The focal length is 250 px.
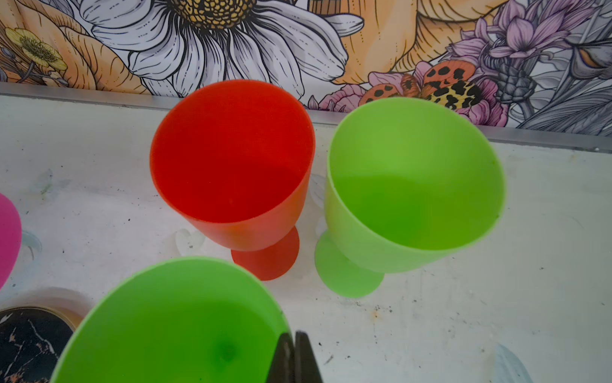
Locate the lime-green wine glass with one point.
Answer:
(173,335)

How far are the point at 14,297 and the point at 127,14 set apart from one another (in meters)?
0.310

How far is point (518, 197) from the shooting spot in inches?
12.36

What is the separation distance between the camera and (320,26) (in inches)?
11.33

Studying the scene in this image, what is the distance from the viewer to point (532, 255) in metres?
0.283

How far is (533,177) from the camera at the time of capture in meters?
0.327

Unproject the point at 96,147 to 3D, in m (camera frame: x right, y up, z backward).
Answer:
(-0.277, 0.053, -0.322)

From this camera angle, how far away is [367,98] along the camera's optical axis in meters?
0.366

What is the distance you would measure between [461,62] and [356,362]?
326 mm

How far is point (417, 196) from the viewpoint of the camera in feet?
0.601

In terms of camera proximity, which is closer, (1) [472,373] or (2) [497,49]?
(1) [472,373]

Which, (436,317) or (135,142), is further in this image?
(135,142)

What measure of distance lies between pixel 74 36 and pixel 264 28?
0.824 feet

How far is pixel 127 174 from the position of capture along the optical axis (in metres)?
0.306

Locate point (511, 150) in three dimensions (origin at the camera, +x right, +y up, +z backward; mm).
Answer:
(263, 48, -343)

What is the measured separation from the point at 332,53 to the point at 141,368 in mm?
324

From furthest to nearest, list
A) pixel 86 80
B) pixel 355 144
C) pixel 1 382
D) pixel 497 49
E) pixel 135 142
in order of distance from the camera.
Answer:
pixel 86 80, pixel 135 142, pixel 497 49, pixel 1 382, pixel 355 144

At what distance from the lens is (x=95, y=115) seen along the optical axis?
34.5cm
